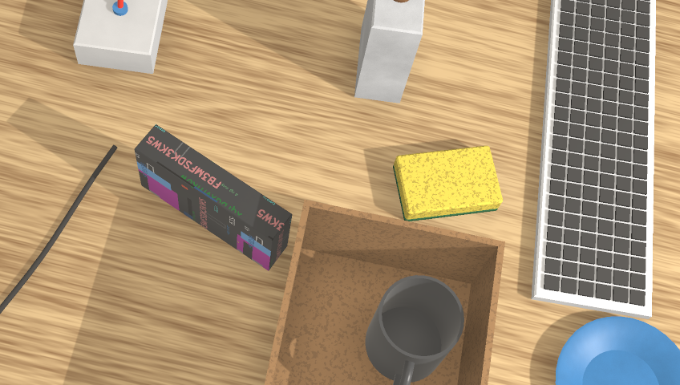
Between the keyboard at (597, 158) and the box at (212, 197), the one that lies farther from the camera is the keyboard.
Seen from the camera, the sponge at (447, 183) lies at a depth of 108.7 centimeters.
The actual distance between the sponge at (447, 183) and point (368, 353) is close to 20.8 centimeters.
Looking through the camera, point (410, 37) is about 102.0 centimeters away.
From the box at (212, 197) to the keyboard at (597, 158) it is 44.9 centimeters.
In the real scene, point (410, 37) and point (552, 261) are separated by 28.8 centimeters, point to point.
